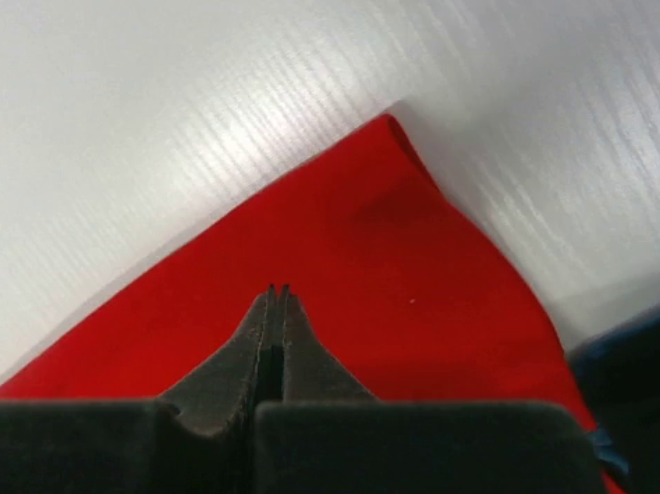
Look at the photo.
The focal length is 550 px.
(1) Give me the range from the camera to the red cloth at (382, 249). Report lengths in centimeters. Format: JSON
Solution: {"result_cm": 17.7}
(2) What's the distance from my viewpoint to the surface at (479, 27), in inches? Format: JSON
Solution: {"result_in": 5.8}
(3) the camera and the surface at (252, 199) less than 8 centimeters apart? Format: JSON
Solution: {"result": false}
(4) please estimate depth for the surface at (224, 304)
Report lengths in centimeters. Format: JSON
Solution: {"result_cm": 20.4}
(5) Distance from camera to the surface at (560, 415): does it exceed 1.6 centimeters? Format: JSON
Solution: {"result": true}
